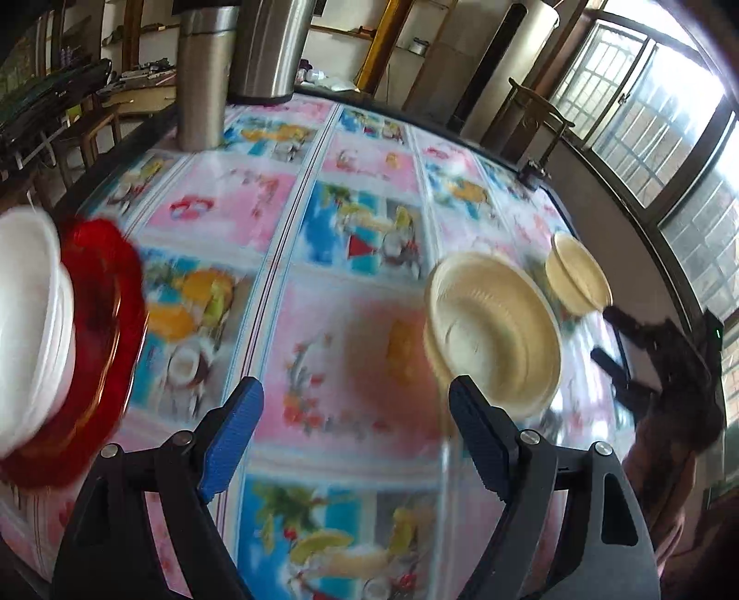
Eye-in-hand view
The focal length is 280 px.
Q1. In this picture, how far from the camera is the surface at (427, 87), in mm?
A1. About 1707 millimeters.

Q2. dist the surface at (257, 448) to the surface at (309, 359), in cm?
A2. About 7.0 centimeters.

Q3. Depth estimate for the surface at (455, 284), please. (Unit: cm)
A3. About 23.5 centimeters.

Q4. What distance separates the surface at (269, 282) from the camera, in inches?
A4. About 8.4 inches.

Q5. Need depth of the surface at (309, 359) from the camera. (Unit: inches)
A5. About 7.5 inches.

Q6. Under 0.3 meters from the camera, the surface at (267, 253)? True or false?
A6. True.

